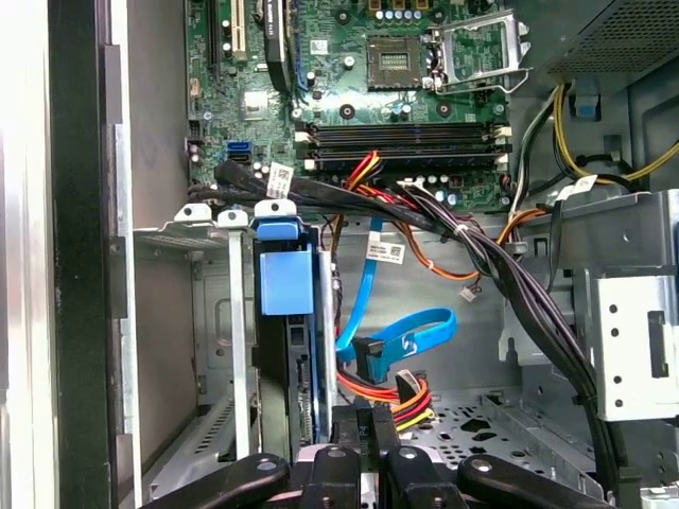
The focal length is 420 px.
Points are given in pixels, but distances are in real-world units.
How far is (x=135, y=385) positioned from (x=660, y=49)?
36.0 cm

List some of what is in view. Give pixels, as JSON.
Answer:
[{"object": "blue flat cable", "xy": [407, 335]}]

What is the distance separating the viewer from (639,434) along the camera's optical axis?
0.195 m

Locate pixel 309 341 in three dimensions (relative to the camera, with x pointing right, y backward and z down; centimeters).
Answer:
(-1.2, -18.2, 3.6)

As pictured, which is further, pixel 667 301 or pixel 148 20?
pixel 148 20

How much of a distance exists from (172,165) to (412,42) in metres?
0.202

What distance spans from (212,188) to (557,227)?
228 millimetres

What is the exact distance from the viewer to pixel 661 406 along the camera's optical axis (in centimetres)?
17.7

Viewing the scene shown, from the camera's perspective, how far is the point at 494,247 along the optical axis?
0.255m

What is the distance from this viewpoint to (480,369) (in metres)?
0.336

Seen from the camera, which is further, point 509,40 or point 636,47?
point 509,40

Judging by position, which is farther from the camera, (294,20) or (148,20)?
(294,20)

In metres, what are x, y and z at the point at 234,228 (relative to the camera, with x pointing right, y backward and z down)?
(-0.043, -0.178, -0.013)

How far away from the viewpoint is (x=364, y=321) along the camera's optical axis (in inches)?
13.10

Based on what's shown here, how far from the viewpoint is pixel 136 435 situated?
0.529 ft

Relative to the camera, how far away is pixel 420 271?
1.104 ft

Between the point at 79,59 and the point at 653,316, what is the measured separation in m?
0.254

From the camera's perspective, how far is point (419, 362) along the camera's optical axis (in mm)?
334
